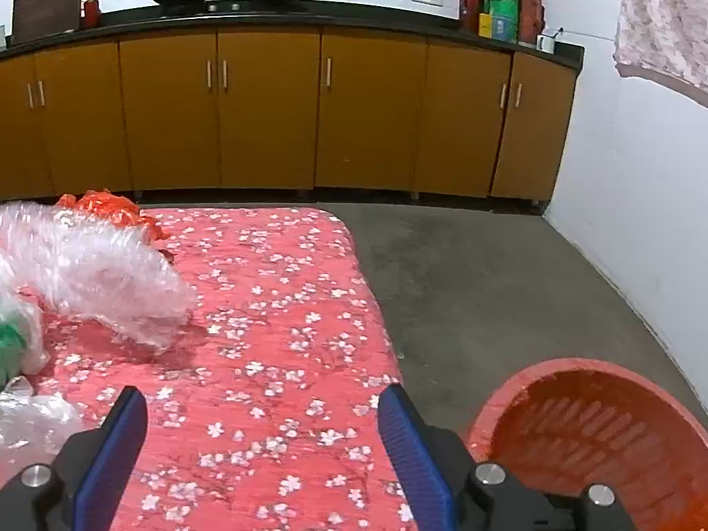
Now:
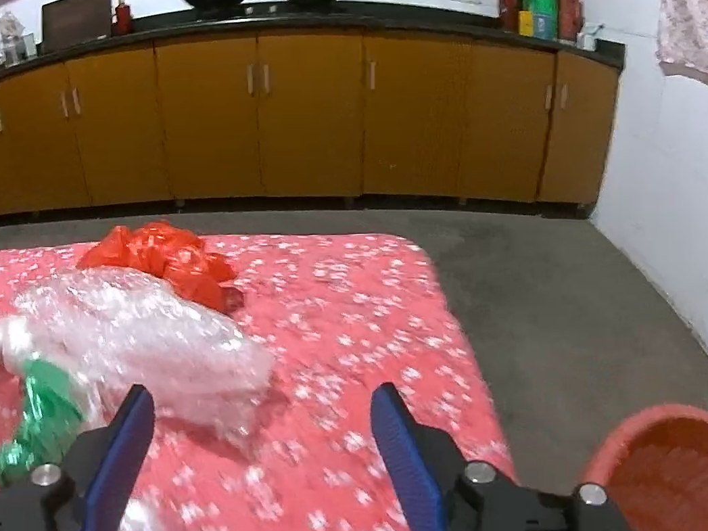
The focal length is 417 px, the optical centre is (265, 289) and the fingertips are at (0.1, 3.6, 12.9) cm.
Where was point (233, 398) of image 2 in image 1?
[155, 323]
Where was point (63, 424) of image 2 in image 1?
[11, 345]
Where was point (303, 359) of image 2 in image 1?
[218, 305]
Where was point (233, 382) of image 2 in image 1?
[156, 312]
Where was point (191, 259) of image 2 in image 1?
[123, 219]
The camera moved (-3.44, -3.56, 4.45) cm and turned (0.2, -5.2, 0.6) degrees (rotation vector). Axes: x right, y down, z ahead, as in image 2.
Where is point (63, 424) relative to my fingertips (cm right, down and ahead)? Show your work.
Same point in image 1: (11, 345)
Lens distortion: too large to triangulate
Depth by eye ≈ 20.2 cm
Right of the camera ≈ -11.1 cm
Down from the camera ≈ 7.5 cm
From the fingertips = (right, down, depth) - fingertips = (-11.1, 7.5, 20.2) - (0.1, 3.6, 12.9) = (-11.2, 3.9, 7.3) cm
Between the fingers? no
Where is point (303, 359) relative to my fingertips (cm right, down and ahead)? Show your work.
Same point in image 1: (218, 305)
Lens distortion: small
With the camera's turn undone = (218, 305) rotated by (-0.2, 5.2, -0.6) degrees = (256, 307)
Disparity in y = 307 - 359 = -52 px
Pixels from centre = 307 - 289 = 18 px
Depth = (focal length × move down - pixels from centre × move ahead) / disparity = (417 × (-3.56) - 18 × 4.45) / (-52) = (-1484.52 - 80.1) / (-52) = -1564.62 / (-52) = 30.1 cm
Right of the camera = (x - centre x) × depth / focal length = (303 - 265) × 30.1 / 417 = 2.7 cm
Down from the camera = (y - centre y) × depth / focal length = (359 - 289) × 30.1 / 417 = 5.1 cm
From the fingertips = (right, down, depth) - fingertips = (2.7, 5.1, 30.1) - (0.1, 3.6, 12.9) = (2.6, 1.5, 17.2) cm
Between the fingers? no
